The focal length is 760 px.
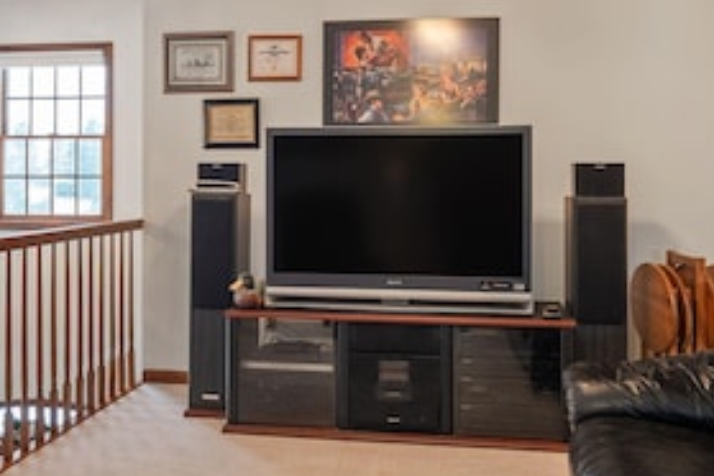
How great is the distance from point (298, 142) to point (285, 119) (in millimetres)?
571

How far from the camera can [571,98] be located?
3968 mm

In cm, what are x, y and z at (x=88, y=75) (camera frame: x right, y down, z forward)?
(-207, -126, 569)

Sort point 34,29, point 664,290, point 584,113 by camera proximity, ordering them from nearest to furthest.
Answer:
point 664,290, point 584,113, point 34,29

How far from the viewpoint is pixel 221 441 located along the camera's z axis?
11.6ft

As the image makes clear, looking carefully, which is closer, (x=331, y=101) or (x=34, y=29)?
(x=331, y=101)

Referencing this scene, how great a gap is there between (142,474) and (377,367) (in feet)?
3.67

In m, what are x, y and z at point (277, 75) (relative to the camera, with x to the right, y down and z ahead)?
(-0.44, -0.91, 4.16)

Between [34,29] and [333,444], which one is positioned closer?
[333,444]

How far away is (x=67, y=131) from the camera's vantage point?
5.74 m

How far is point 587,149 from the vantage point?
13.1ft

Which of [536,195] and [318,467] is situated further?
[536,195]

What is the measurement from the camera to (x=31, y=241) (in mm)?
3423

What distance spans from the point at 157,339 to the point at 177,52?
1.65 metres

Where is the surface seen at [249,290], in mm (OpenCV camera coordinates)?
(-529, 241, 3759)

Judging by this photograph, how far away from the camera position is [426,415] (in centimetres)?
360

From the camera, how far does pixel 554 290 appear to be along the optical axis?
4081 mm

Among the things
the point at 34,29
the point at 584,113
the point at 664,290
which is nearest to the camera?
the point at 664,290

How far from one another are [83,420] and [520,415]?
2.09m

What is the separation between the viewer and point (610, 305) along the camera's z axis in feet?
11.6

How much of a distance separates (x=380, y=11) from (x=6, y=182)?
11.4 ft

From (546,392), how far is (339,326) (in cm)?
98

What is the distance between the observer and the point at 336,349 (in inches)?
143
